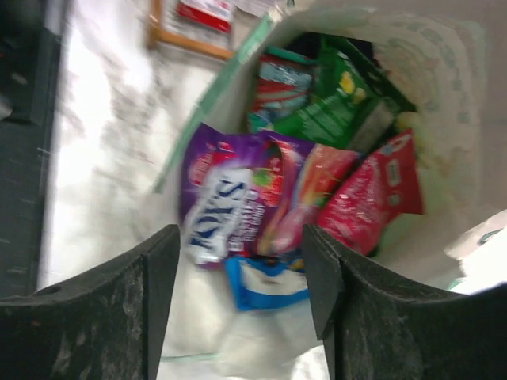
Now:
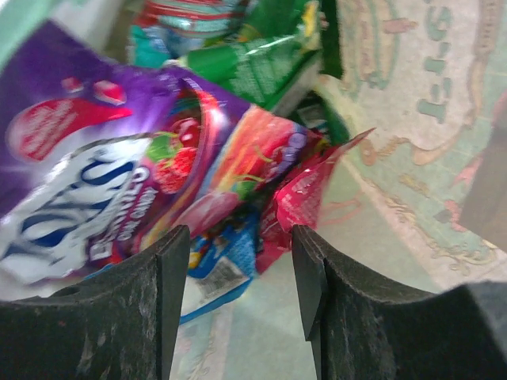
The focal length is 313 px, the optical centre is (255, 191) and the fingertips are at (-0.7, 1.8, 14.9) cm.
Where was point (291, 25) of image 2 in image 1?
[334, 89]
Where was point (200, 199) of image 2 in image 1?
[292, 211]
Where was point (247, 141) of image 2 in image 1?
[319, 168]
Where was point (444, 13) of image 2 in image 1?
[448, 49]
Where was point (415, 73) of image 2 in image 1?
[449, 94]
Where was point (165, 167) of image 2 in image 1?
[266, 189]
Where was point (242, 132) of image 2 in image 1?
[313, 163]
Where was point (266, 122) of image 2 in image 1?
[332, 154]
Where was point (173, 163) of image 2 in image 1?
[271, 186]
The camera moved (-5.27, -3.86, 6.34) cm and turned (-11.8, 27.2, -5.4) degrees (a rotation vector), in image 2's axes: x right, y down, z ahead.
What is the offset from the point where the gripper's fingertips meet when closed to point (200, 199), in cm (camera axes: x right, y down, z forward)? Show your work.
In image 1: (292, 211)
Lens distortion: small
Without the rotation = (292, 211) rotated by (11.8, -27.2, 5.4) degrees = (139, 140)
Shift in x = 139 − 200 = -61 px
Pixels from centre = 139 − 255 = -116 px
Depth = (focal length × move right − pixels from centre × move ahead) ÷ shift = (313 × (-5.27) − (-116) × 6.34) ÷ (-61) = (-1649.51 − (-735.44)) ÷ (-61) = -914.07 ÷ (-61) = 15.0 cm
Right of the camera = (x − centre x) × depth ÷ focal length = (200 − 255) × 15.0 ÷ 313 = -2.6 cm
Down from the camera = (y − centre y) × depth ÷ focal length = (199 − 191) × 15.0 ÷ 313 = 0.4 cm
Offset = (right, down, depth) − fingertips = (-2.6, 0.4, 15.0) − (-0.7, 1.8, 14.9) = (-1.9, -1.4, 0.1) cm
Between the fingers? maybe
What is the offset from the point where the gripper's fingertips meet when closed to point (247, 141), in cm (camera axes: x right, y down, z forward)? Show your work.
In image 1: (319, 168)
Lens distortion: small
Without the rotation = (319, 168) rotated by (11.8, -27.2, 5.4) degrees = (172, 98)
Shift in x = 172 − 247 = -75 px
Pixels from centre = 172 − 255 = -83 px
Depth = (focal length × move right − pixels from centre × move ahead) ÷ shift = (313 × (-5.27) − (-83) × 6.34) ÷ (-75) = (-1649.51 − (-526.22)) ÷ (-75) = -1123.29 ÷ (-75) = 15.0 cm
Right of the camera = (x − centre x) × depth ÷ focal length = (247 − 255) × 15.0 ÷ 313 = -0.4 cm
Down from the camera = (y − centre y) × depth ÷ focal length = (141 − 191) × 15.0 ÷ 313 = -2.4 cm
Offset = (right, down, depth) − fingertips = (-0.4, -2.4, 15.0) − (-0.7, 1.8, 14.9) = (0.3, -4.2, 0.1) cm
Between the fingers? no
